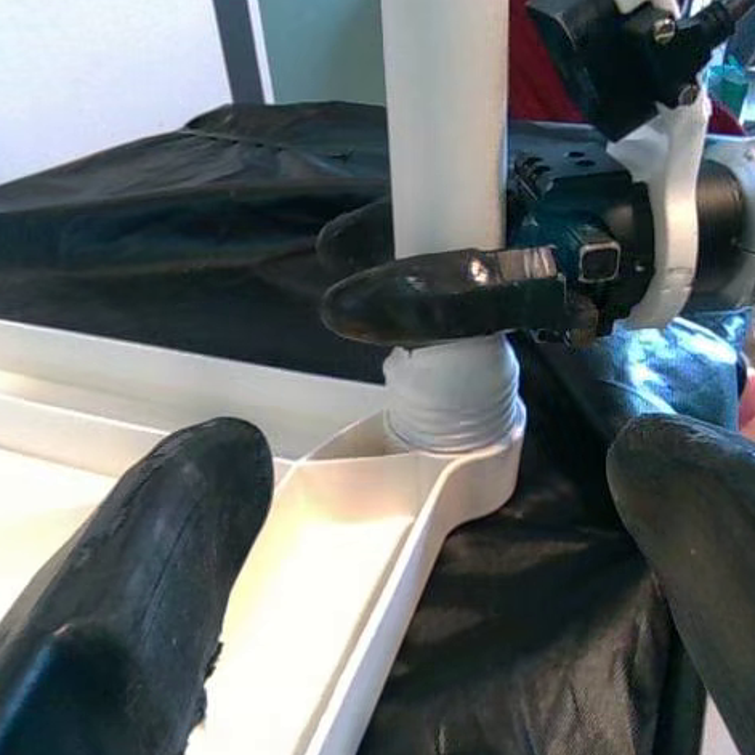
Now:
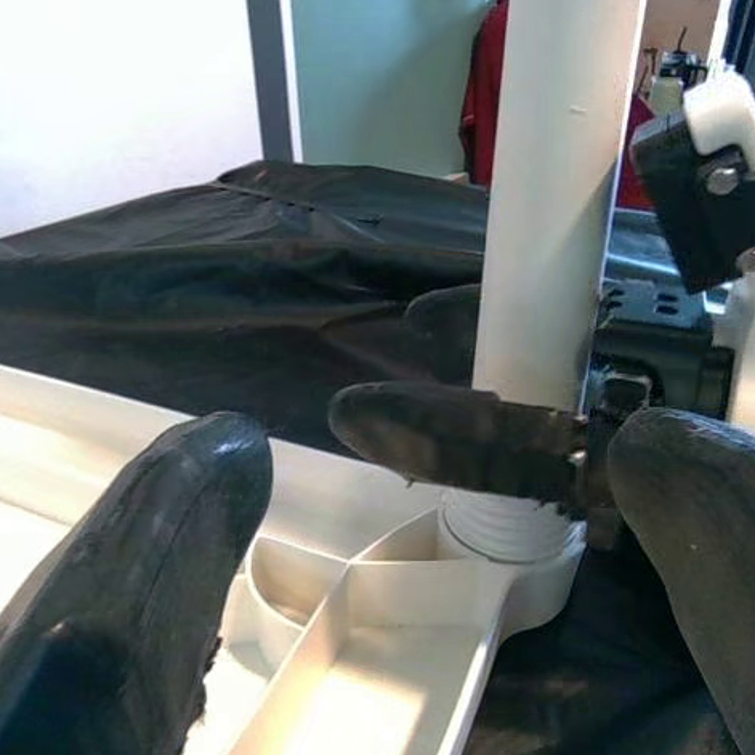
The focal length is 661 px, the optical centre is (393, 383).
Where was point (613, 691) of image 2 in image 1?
[551, 569]
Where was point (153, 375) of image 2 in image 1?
[119, 317]
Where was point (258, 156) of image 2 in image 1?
[227, 100]
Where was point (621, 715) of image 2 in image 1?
[557, 589]
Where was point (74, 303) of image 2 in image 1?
[38, 253]
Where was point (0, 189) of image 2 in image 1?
out of view
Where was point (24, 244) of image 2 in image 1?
out of view
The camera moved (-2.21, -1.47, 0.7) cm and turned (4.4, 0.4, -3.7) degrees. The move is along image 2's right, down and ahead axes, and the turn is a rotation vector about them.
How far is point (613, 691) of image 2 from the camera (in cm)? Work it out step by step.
In image 1: (551, 569)
Lens distortion: small
Without the rotation = (551, 569) rotated by (-4.4, -0.4, 3.7) degrees = (536, 635)
Shift in x = 536 - 613 = -77 px
Pixels from centre = 536 - 393 = 143 px
Depth = (focal length × move right - pixels from centre × move ahead) / shift = (661 × (-2.21) - 143 × 0.7) / (-77) = (-1460.81 - 100.1) / (-77) = -1560.91 / (-77) = 20.3 cm
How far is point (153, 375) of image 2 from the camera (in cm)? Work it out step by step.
In image 1: (119, 317)
Lens distortion: small
Without the rotation = (119, 317) rotated by (-4.4, -0.4, 3.7) degrees = (118, 350)
Shift in x = 118 - 153 = -35 px
Pixels from centre = 118 - 393 = -275 px
Depth = (focal length × move right - pixels from centre × move ahead) / shift = (661 × (-2.21) - (-275) × 0.7) / (-35) = (-1460.81 - (-192.5)) / (-35) = -1268.31 / (-35) = 36.2 cm
